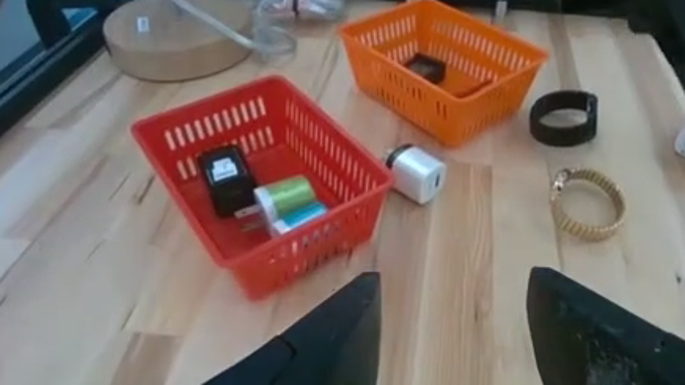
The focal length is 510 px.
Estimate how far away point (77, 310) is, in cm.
30.0
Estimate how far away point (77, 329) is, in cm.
29.2
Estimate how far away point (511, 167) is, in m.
0.404
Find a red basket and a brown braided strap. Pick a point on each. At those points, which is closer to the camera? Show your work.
Red basket: pixel (261, 117), depth ≈ 38.9 cm
Brown braided strap: pixel (589, 233), depth ≈ 34.8 cm
Comparison: 34.8 < 38.9
Closer: brown braided strap
